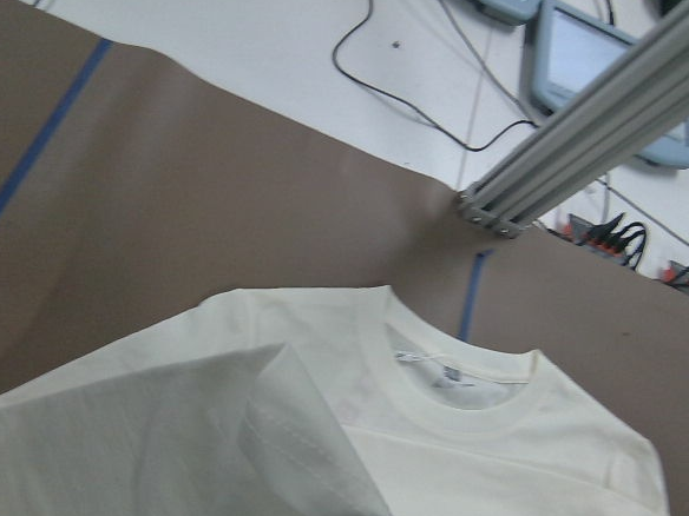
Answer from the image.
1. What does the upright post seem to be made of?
grey metal, likely aluminium
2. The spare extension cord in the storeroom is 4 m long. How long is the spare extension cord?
4 m
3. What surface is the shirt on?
a brown tabletop
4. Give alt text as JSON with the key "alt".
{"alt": "A white T-shirt lying partly folded on a brown surface marked with blue tape, beside a grey metal post and cables"}
5. Can you see whether the point at (355, 262) or the aluminium post located at (597, 137) is farther from the camera?
Out of the point at (355, 262) and the aluminium post located at (597, 137), the one further from the camera is the point at (355, 262).
6. The point at (103, 177) and the point at (688, 235): which one is nearer to the camera?
Of the point at (103, 177) and the point at (688, 235), the camera is closer to the point at (103, 177).
